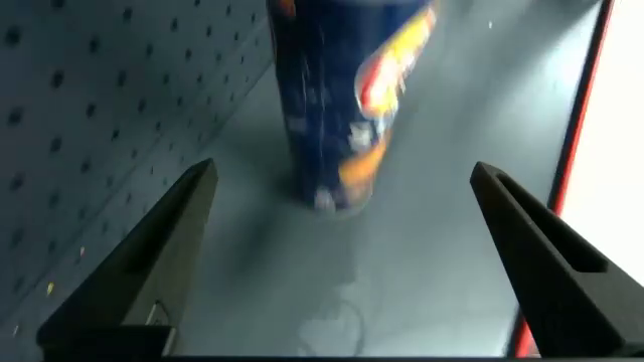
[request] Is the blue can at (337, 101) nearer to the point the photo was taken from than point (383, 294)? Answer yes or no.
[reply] Yes
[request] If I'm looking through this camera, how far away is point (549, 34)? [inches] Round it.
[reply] 14 in
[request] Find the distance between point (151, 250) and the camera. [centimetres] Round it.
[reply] 9 cm
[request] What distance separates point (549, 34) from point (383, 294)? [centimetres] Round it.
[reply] 33 cm
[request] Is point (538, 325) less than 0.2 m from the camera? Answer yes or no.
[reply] Yes
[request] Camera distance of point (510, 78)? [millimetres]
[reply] 331 mm
